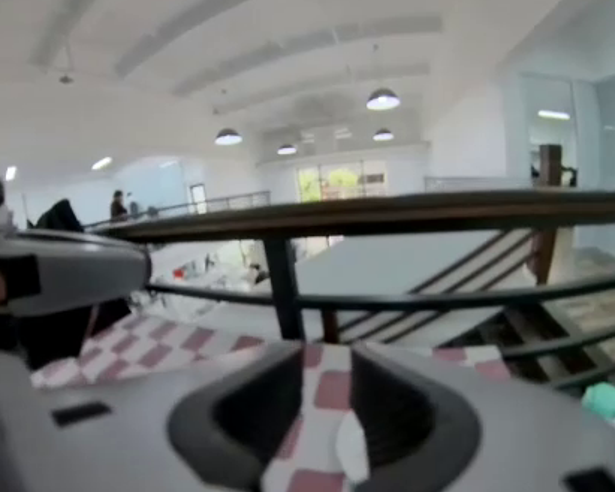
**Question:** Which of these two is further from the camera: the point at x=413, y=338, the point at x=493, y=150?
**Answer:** The point at x=493, y=150.

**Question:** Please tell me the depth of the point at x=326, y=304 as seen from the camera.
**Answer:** Approximately 20.6 inches.

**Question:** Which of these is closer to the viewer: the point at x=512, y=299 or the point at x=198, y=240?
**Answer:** The point at x=512, y=299.

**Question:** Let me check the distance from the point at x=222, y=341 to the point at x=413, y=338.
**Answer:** Approximately 79.9 inches.

